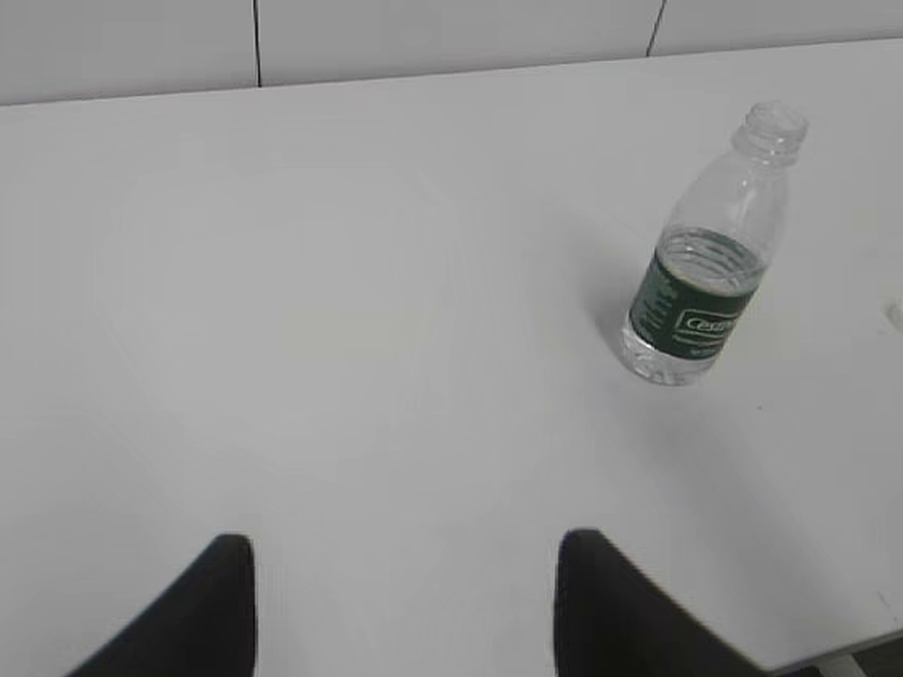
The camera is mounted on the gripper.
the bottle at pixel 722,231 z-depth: 40.4 cm
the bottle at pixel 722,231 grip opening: 5.4 cm
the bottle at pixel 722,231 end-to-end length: 16.5 cm
